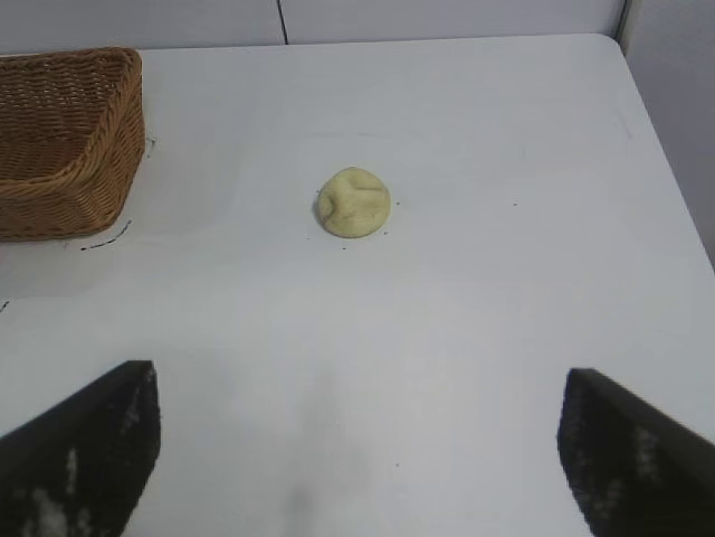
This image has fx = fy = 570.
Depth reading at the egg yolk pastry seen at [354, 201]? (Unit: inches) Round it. 18 inches
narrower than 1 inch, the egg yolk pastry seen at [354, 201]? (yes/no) no
